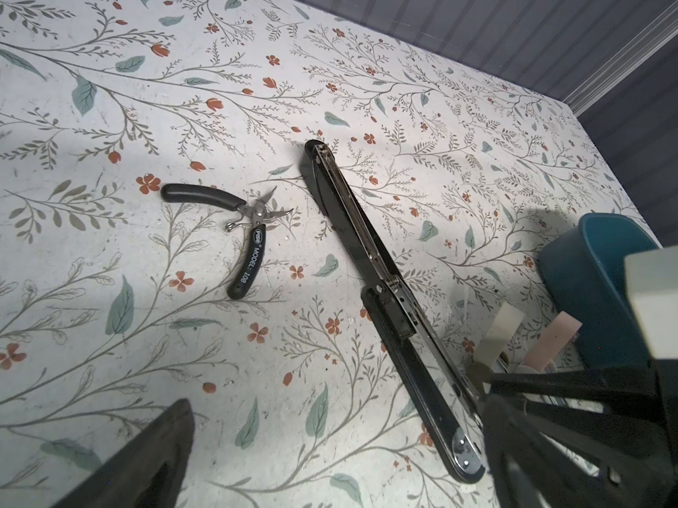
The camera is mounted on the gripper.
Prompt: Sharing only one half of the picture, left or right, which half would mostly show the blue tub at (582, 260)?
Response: right

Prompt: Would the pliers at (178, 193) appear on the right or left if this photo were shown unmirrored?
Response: left

